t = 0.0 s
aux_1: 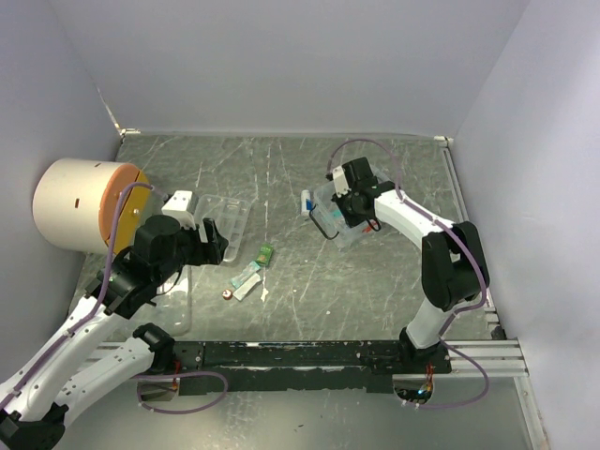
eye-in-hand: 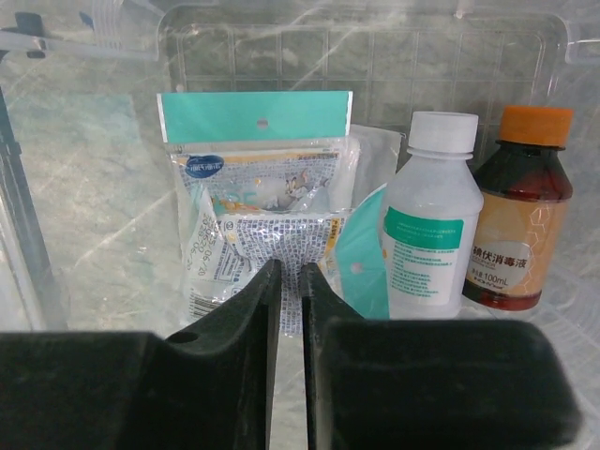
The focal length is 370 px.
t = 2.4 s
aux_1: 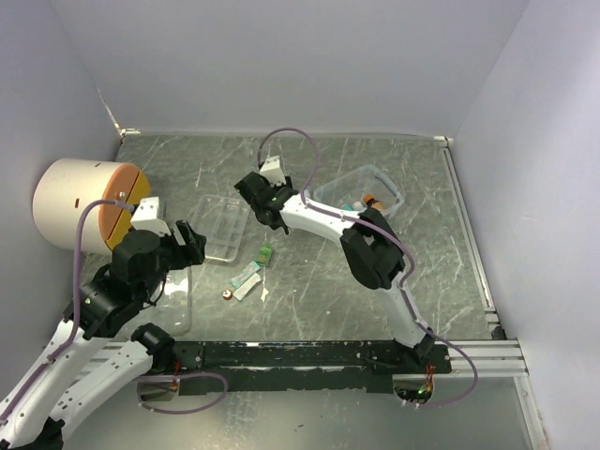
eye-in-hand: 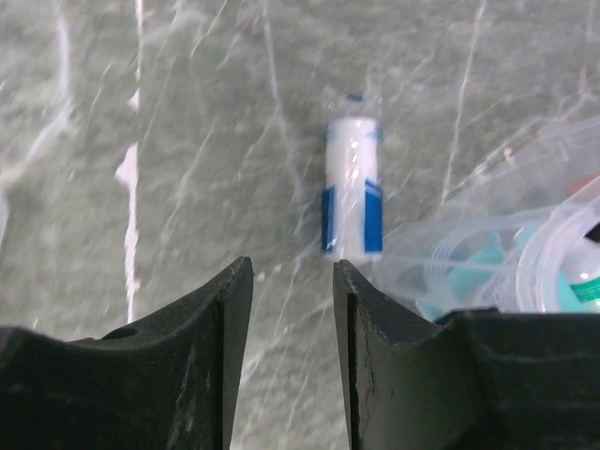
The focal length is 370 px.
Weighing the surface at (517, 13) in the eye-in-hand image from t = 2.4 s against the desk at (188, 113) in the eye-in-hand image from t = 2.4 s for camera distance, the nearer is the desk at (188, 113) in the eye-in-hand image from t = 2.4 s.
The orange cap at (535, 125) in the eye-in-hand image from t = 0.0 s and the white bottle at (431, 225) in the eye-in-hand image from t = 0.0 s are 0.065 m apart.
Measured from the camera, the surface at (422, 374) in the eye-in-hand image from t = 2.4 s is 0.043 m away.
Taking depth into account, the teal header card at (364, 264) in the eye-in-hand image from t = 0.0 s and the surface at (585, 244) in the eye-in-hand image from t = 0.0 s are 0.173 m apart.
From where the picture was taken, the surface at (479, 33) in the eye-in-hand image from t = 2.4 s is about 0.274 m away.
